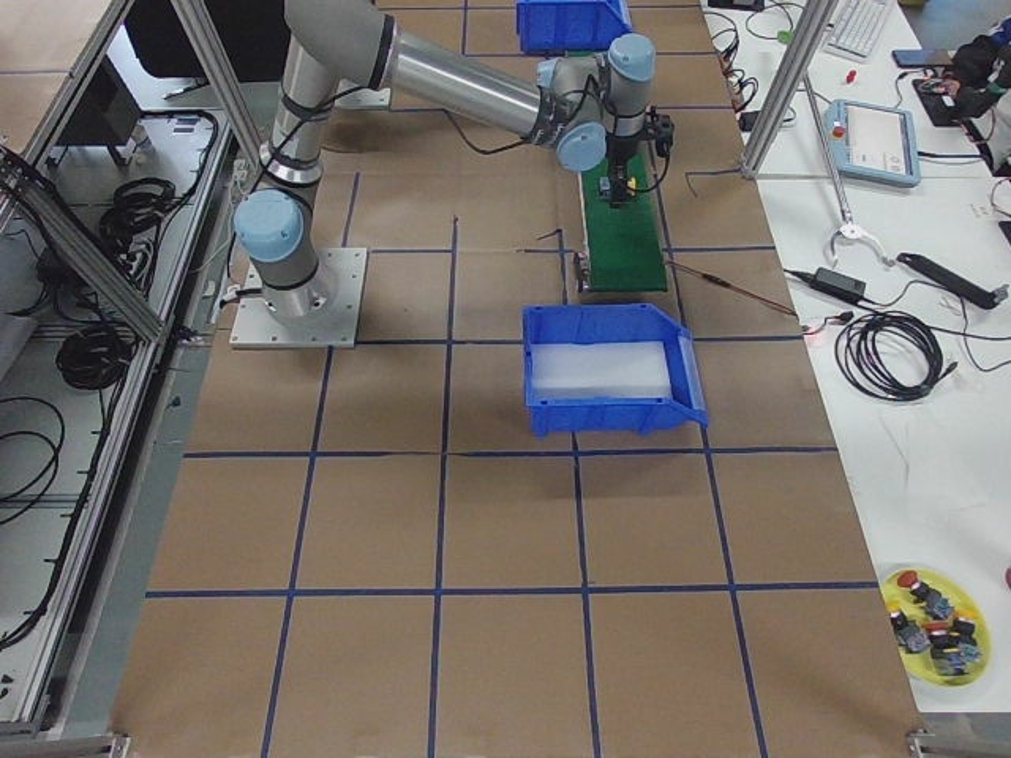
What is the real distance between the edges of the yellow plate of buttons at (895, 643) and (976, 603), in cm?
18.1
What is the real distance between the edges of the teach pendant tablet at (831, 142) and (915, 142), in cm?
22.0
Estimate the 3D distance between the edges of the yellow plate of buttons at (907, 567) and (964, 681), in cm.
17.7
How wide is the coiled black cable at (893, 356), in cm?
21.2
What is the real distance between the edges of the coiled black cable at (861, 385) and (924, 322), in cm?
21.6
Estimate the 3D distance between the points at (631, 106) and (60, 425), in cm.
190.2
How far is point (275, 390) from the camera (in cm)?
112.7
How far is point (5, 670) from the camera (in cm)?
147.1
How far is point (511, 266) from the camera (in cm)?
127.8
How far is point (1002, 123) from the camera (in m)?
1.786
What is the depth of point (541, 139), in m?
0.887
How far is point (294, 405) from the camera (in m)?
1.116
